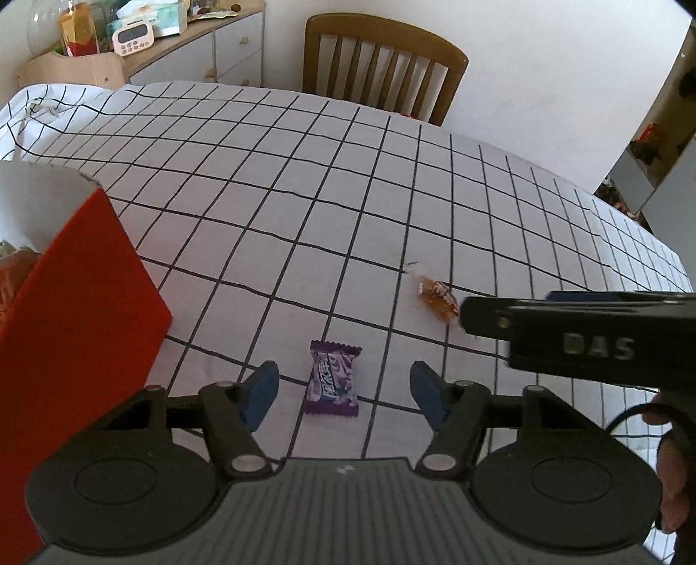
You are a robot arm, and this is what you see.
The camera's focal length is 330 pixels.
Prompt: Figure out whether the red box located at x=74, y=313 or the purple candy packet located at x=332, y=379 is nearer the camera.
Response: That would be the red box.

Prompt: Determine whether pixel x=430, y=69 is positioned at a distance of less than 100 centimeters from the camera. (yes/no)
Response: Yes

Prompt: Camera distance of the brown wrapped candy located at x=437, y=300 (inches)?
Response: 8.0 inches, roughly.

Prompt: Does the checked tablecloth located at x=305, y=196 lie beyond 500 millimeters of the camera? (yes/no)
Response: No

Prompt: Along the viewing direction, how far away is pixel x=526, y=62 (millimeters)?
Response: The depth is 659 millimeters.

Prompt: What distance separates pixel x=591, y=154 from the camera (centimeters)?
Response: Pixel x=591, y=154 sits about 82.3 centimeters away.

